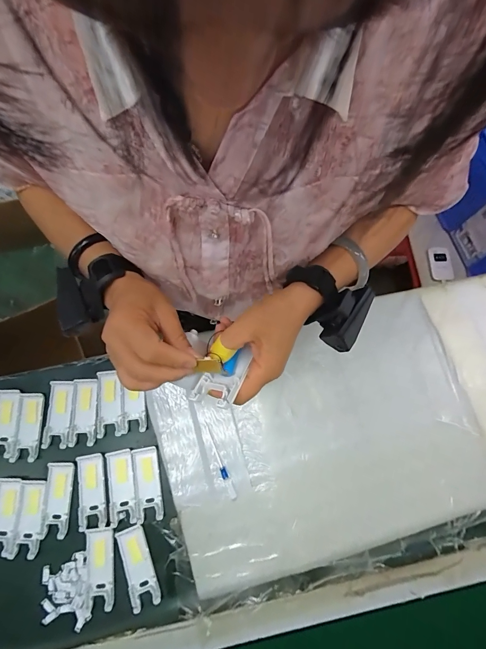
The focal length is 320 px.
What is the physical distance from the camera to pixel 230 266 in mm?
321

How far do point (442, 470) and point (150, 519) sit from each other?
0.457 meters

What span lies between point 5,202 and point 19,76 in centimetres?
135.0

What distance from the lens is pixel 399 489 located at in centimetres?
49.0

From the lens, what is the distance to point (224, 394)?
0.280 metres

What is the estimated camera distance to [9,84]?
0.198 m

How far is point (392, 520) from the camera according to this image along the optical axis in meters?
0.477

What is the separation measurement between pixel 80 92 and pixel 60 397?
46.1cm

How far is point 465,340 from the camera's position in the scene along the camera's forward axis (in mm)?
545

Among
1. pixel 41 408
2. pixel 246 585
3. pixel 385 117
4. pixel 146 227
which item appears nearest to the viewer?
pixel 385 117

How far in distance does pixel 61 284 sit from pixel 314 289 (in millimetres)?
263

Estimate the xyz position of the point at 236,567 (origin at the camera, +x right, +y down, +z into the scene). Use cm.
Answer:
(-0.9, 35.3, 46.0)

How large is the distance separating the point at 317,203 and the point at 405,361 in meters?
0.390

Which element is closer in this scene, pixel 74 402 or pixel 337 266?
pixel 337 266

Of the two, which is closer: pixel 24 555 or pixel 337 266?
pixel 337 266

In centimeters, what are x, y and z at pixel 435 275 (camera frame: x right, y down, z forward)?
(52.9, -13.3, 86.6)

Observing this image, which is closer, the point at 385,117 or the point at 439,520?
the point at 385,117

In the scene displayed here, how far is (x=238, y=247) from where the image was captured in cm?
29.8

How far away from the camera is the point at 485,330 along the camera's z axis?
551mm

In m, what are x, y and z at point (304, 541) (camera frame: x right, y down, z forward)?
(0.092, 0.322, 0.469)

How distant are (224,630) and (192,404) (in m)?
0.310

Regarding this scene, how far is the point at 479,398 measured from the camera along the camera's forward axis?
517 millimetres

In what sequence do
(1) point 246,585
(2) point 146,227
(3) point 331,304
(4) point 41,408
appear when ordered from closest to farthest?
(2) point 146,227
(3) point 331,304
(1) point 246,585
(4) point 41,408
